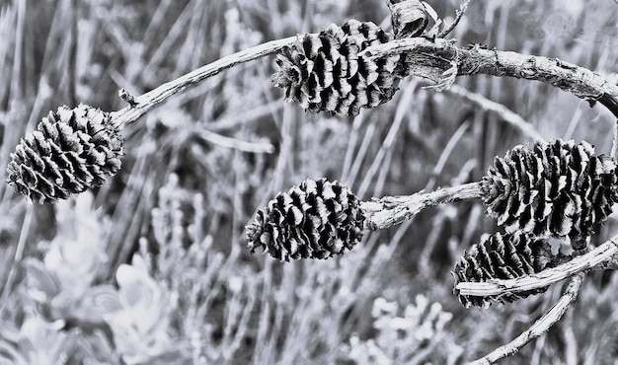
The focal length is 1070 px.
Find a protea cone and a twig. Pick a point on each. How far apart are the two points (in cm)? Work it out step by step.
Protea cone: pixel (339, 69), depth ~ 33.1 cm
Twig: pixel (193, 79), depth ~ 34.2 cm
Gap in the image plane ~ 4.6 cm
Depth gap = 34.2 - 33.1 = 1.1 cm
Straight-line distance = sqrt(gap in the image plane**2 + depth gap**2) = sqrt(4.6**2 + 1.1**2) = 4.7 cm
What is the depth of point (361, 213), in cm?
35.5
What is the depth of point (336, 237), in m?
0.351
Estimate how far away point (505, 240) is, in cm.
35.5
